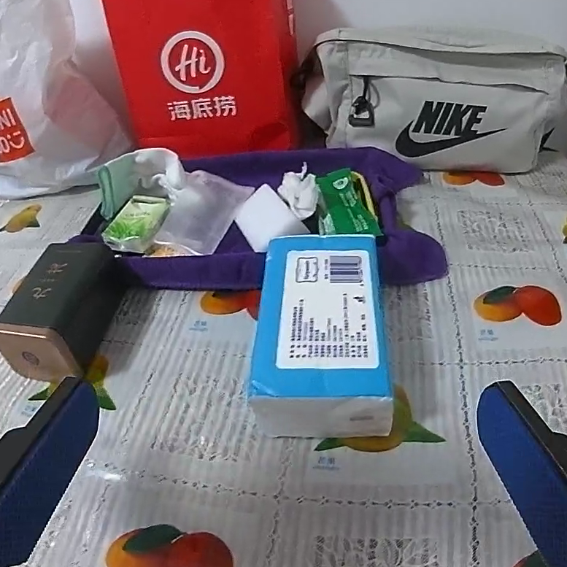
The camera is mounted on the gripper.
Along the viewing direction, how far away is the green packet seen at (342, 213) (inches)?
16.6 inches or so.
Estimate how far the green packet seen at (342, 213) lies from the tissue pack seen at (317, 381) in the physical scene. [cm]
19.7 centimeters or so.
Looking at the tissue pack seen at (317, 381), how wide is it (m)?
About 0.086 meters, judging by the image.
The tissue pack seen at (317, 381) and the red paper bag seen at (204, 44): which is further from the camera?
It would be the red paper bag.
